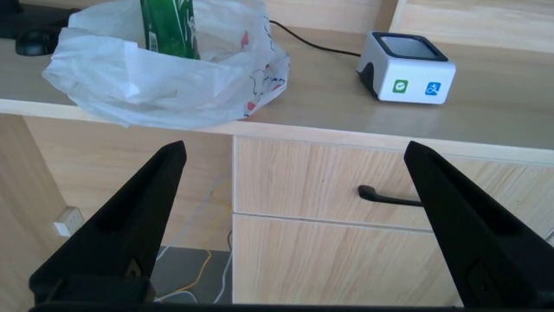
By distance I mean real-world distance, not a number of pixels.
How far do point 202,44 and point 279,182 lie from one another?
0.842 feet

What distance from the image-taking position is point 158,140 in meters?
0.875

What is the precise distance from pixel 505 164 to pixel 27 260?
133.1 cm

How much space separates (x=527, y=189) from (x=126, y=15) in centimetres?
53.5

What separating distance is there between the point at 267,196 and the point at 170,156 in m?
0.284

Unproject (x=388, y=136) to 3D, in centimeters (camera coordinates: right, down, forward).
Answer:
(12.7, -2.8, 31.5)

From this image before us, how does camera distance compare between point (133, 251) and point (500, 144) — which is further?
point (500, 144)

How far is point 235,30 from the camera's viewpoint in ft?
1.451

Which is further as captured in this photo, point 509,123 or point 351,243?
point 351,243

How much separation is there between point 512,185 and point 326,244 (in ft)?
0.854

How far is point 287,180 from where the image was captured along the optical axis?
0.370 m

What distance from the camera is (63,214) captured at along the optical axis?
3.556 feet

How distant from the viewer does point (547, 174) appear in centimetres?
33.7

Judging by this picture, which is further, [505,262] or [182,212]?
[182,212]

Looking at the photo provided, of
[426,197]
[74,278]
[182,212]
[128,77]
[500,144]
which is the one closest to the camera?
[74,278]

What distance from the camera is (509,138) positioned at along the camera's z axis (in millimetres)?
325

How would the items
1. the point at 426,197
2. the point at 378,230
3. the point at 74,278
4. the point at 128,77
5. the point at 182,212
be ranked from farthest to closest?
the point at 182,212 → the point at 378,230 → the point at 128,77 → the point at 426,197 → the point at 74,278

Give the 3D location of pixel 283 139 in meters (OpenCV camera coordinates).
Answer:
(0.010, -0.025, 0.329)

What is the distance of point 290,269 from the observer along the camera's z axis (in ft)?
1.621

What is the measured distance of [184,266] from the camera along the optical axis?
1.122 meters

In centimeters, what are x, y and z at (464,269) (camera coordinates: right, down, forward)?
(5.9, 3.4, 8.7)

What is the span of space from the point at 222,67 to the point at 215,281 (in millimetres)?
1053

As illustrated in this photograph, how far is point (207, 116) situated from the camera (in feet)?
0.868
